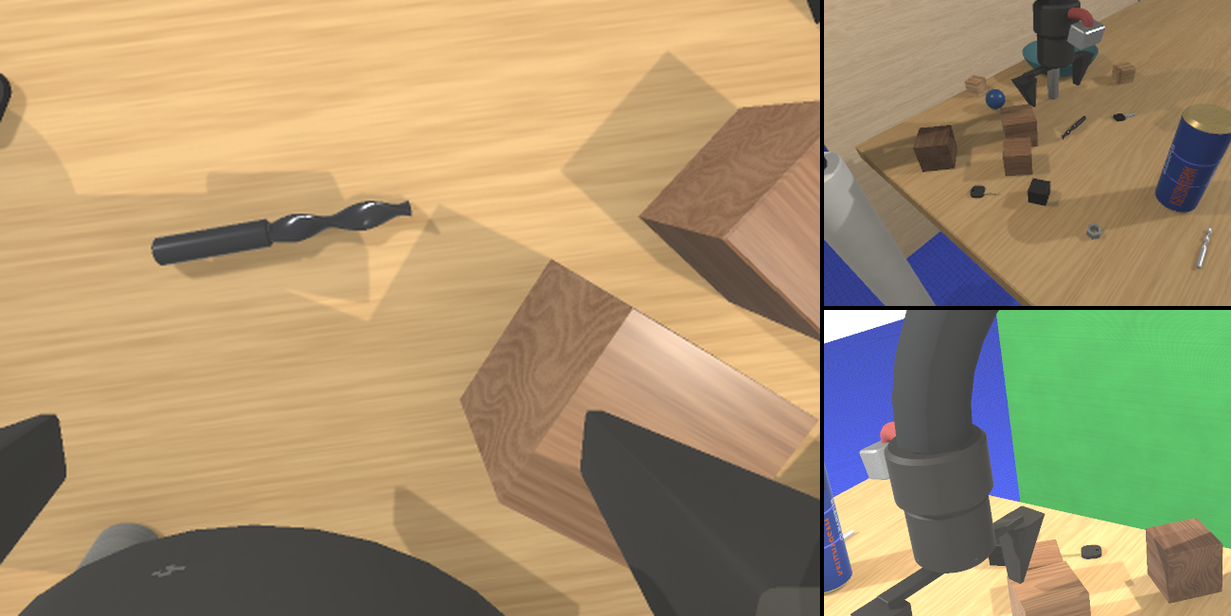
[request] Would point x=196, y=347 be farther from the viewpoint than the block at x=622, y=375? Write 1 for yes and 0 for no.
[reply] 1
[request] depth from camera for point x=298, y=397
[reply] About 7.0 inches
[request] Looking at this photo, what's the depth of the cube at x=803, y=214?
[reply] About 5.1 inches
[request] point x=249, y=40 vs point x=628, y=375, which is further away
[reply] Point x=249, y=40
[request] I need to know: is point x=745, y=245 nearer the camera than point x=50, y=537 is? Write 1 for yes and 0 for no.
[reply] 1
